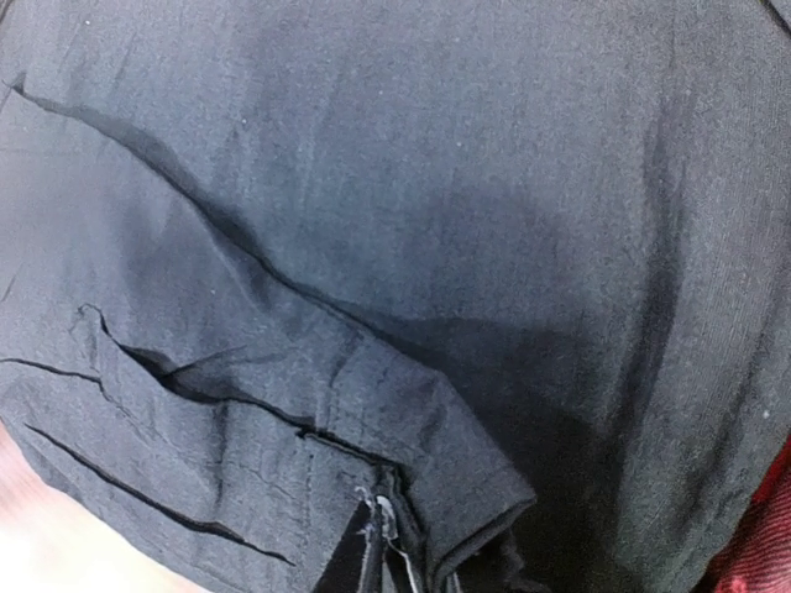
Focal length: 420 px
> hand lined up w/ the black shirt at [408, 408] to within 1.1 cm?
no
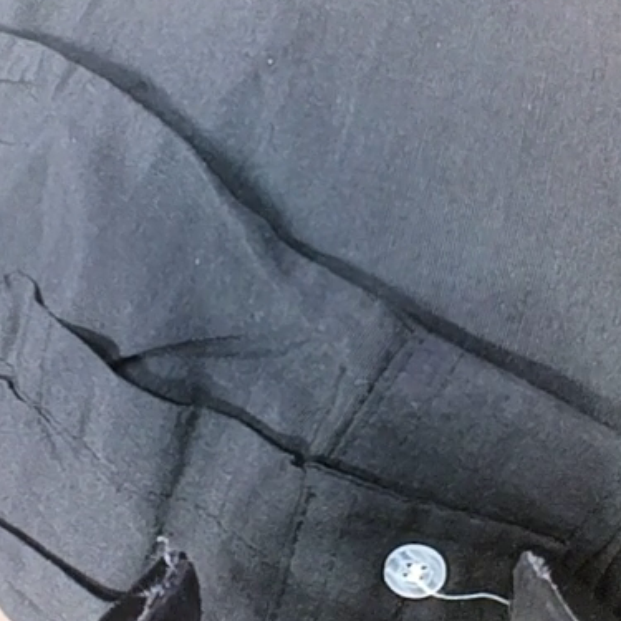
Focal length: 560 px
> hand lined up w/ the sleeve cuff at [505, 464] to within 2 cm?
no
